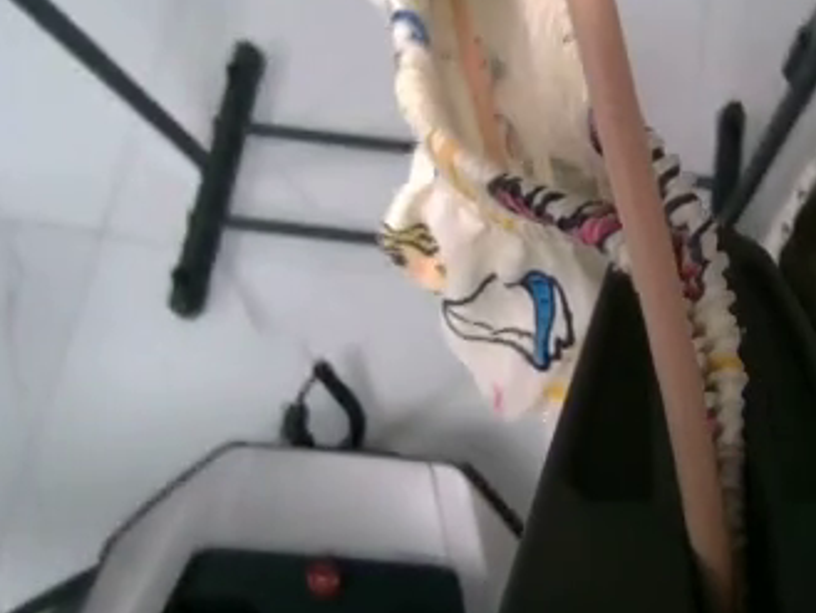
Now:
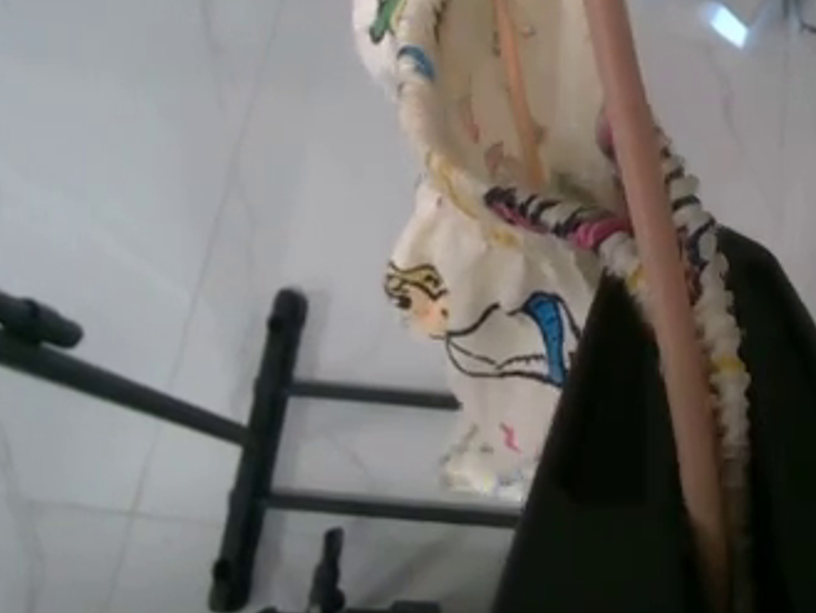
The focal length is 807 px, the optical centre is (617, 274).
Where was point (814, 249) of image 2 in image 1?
[739, 29]
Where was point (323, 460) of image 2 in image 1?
[278, 193]
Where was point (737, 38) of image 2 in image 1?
out of view
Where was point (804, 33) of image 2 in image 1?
out of view
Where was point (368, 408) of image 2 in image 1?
[319, 150]
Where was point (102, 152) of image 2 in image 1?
out of view
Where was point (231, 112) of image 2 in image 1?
out of view
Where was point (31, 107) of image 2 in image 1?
out of view
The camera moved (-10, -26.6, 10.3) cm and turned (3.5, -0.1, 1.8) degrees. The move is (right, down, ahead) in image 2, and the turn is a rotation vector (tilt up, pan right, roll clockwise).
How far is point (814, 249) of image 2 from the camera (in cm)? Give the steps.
In image 1: (739, 29)
Lens distortion: small
Corrected for the turn = (739, 29) rotated by (-3.5, 0.1, -1.8) degrees = (732, 78)
Parallax in y = 78 − 249 = -171 px
Pixels from centre = 78 − 274 = -196 px
Depth = (focal length × move down − pixels from centre × move ahead) / parallax = (807 × (-26.6) − (-196) × 10.3) / (-171) = (-21466.2 − (-2018.8)) / (-171) = -19447.4 / (-171) = 113.7 cm
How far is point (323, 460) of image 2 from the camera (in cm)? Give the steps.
In image 1: (278, 193)
Lens distortion: small
Corrected for the turn = (278, 193) rotated by (-3.5, 0.1, -1.8) degrees = (279, 253)
Parallax in y = 253 − 460 = -207 px
Pixels from centre = 253 − 274 = -21 px
Depth = (focal length × move down − pixels from centre × move ahead) / parallax = (807 × (-26.6) − (-21) × 10.3) / (-207) = (-21466.2 − (-216.3)) / (-207) = -21249.9 / (-207) = 102.7 cm
